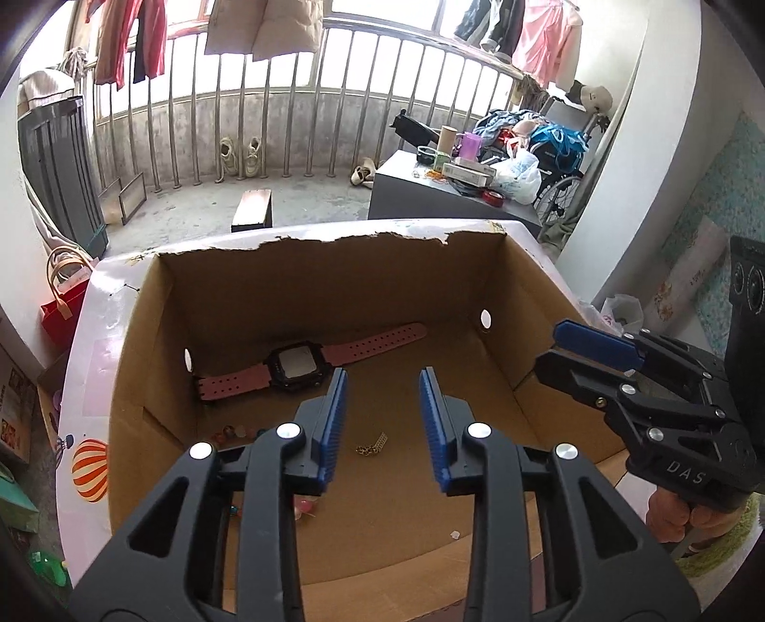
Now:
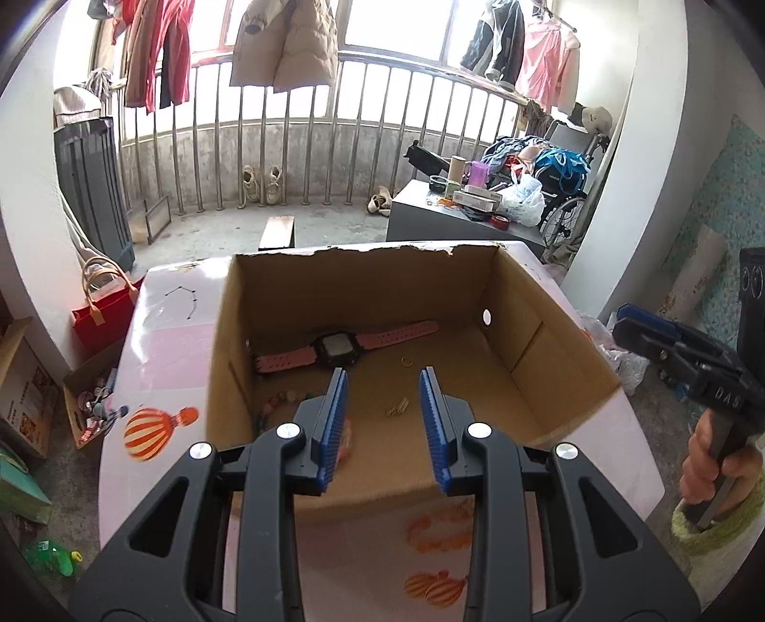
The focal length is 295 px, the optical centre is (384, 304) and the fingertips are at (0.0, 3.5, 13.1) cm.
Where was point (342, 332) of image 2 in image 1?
[304, 344]
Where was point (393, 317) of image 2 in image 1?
[370, 322]
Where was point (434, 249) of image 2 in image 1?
[424, 238]
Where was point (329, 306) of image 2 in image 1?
[286, 312]
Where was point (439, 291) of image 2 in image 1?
[428, 288]
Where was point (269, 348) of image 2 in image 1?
[216, 366]
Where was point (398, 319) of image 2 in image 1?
[376, 323]
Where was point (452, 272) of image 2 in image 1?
[445, 264]
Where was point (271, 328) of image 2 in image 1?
[217, 340]
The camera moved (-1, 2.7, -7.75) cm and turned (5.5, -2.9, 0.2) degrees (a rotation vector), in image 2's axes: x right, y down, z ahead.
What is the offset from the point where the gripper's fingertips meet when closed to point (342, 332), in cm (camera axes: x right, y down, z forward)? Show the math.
Same point in image 1: (304, 344)
Lens distortion: small
Corrected for the turn = (304, 344) rotated by (-5.5, 2.9, -0.2) degrees = (319, 373)
Disparity in y = 373 − 332 = 41 px
Pixels from centre = 373 − 304 = 69 px
Depth = (focal length × move down − pixels from centre × move ahead) / disparity = (295 × 2.7 − 69 × (-7.75)) / 41 = (796.5 − (-534.75)) / 41 = 1331.25 / 41 = 32.5 cm
Right of the camera = (x − centre x) × depth / focal length = (342 − 384) × 32.5 / 295 = -4.6 cm
Down from the camera = (y − centre y) × depth / focal length = (332 − 304) × 32.5 / 295 = 3.1 cm
From the fingertips = (right, down, depth) − fingertips = (-4.6, 3.1, 32.5) − (0.0, 3.5, 13.1) = (-4.6, -0.4, 19.4) cm
Between the fingers? no
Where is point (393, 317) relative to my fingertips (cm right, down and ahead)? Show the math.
Same point in image 1: (370, 322)
Lens distortion: small
Corrected for the turn = (370, 322) rotated by (-5.5, 2.9, -0.2) degrees = (385, 351)
Disparity in y = 351 − 317 = 34 px
Pixels from centre = 351 − 304 = 47 px
Depth = (focal length × move down − pixels from centre × move ahead) / disparity = (295 × 2.7 − 47 × (-7.75)) / 34 = (796.5 − (-364.25)) / 34 = 1160.75 / 34 = 34.1 cm
Right of the camera = (x − centre x) × depth / focal length = (393 − 384) × 34.1 / 295 = 1.0 cm
Down from the camera = (y − centre y) × depth / focal length = (317 − 304) × 34.1 / 295 = 1.5 cm
From the fingertips = (right, down, depth) − fingertips = (1.0, 1.5, 34.1) − (0.0, 3.5, 13.1) = (1.0, -2.0, 21.0) cm
Between the fingers? no
